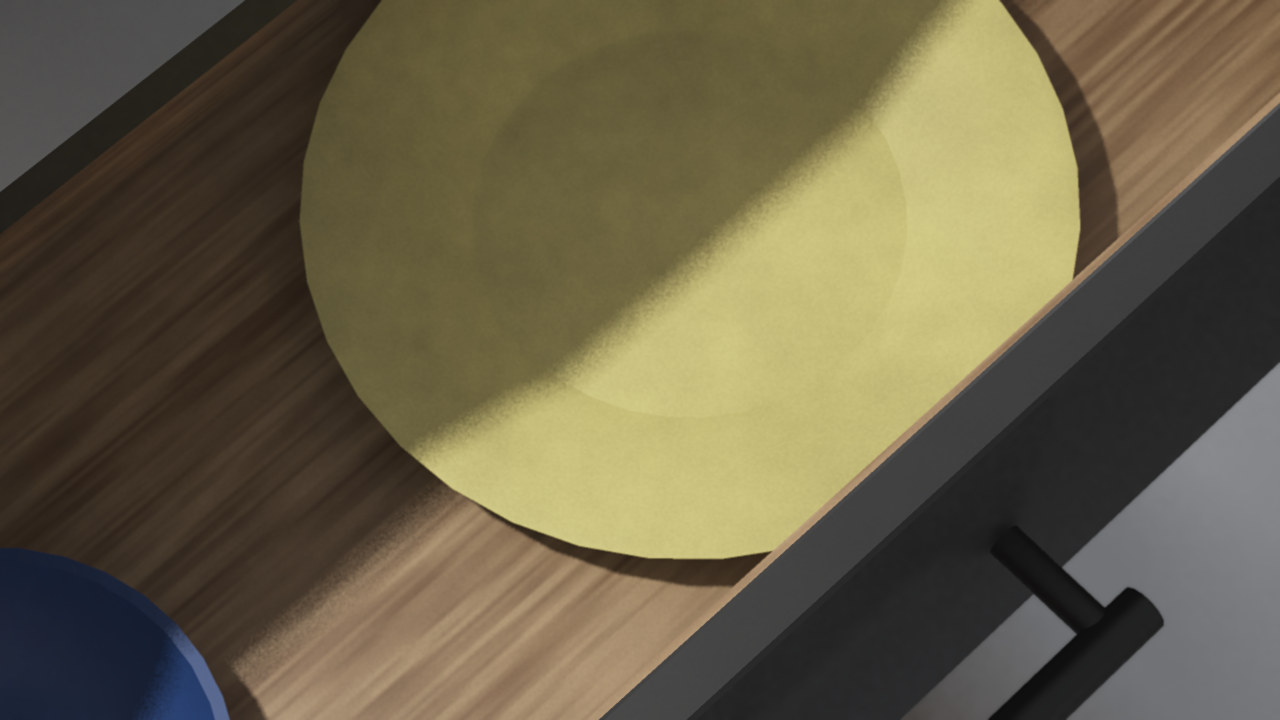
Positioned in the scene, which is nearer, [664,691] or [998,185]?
[664,691]

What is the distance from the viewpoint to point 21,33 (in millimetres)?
582

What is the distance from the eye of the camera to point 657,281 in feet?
2.369

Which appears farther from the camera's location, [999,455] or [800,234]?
[800,234]

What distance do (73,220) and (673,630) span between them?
0.588 feet

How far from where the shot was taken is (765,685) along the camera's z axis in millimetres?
560

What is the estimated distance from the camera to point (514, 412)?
27.62 inches

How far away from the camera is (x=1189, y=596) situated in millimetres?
1035

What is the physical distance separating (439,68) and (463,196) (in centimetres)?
3.3

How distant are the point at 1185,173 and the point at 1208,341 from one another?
108mm

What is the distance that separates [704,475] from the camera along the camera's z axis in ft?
2.275

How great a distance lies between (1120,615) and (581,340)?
0.161 meters

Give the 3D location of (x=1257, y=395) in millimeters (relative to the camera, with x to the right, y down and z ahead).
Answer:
(216, 12, 1066)

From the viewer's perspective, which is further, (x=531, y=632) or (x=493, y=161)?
(x=493, y=161)

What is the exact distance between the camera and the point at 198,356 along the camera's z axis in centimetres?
72.0

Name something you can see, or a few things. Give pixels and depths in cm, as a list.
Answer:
- plate (678, 246): 72.6 cm

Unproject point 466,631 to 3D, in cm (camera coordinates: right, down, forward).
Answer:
(-3.9, 6.2, 69.1)

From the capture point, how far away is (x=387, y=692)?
68.5cm
